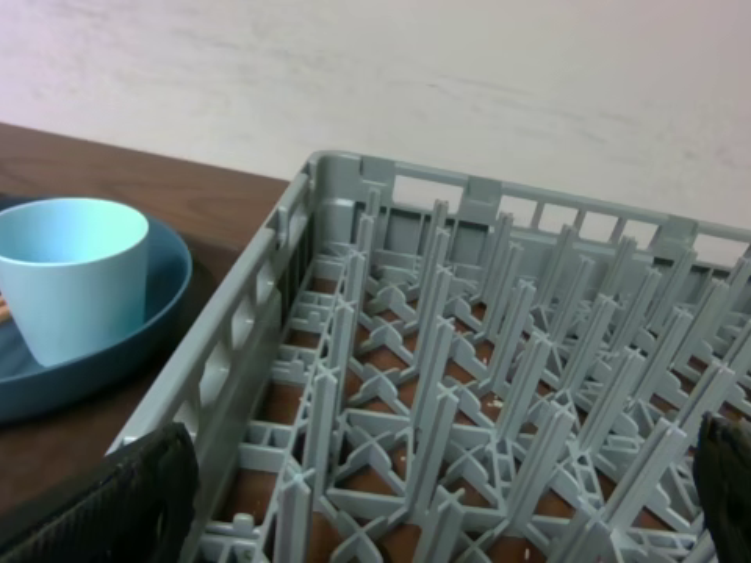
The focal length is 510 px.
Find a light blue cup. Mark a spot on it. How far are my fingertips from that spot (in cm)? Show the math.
Where the fingertips would meet: at (432, 465), depth ≈ 9.5 cm
Light blue cup: at (60, 244), depth ≈ 29.2 cm
Ahead = object depth - fingertip depth = 29.2 - 9.5 = 19.7 cm
Right of the fingertips ≈ -21.6 cm
Down from the fingertips ≈ -5.5 cm
Straight-line distance = √(ahead² + right² + down²) = √(19.7² + (-21.6)² + (-5.5)²) = 29.7 cm
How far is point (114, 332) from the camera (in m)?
0.286
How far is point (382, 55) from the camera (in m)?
0.531
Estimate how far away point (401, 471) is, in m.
0.281
